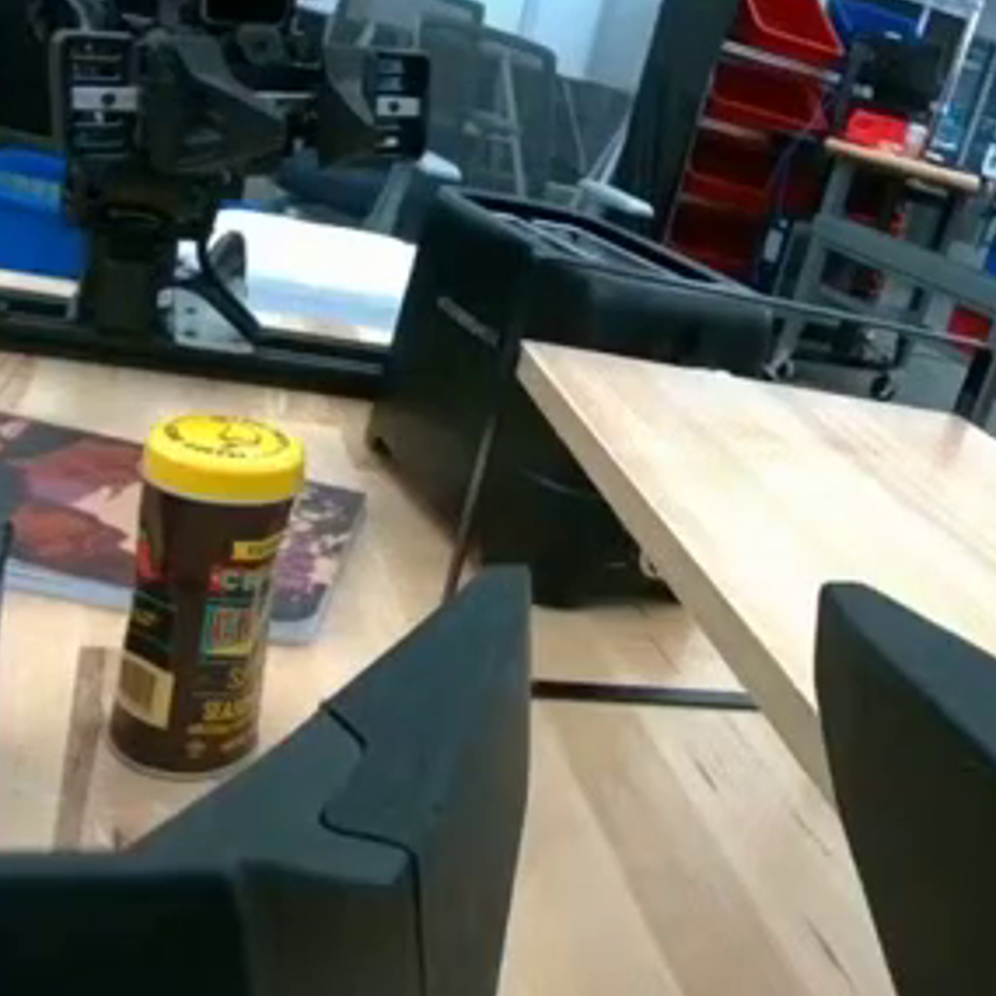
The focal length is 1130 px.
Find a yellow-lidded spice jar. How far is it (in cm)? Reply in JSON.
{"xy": [225, 463], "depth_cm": 33.5}
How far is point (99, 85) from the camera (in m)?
0.516
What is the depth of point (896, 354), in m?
4.319
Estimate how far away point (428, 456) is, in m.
0.626
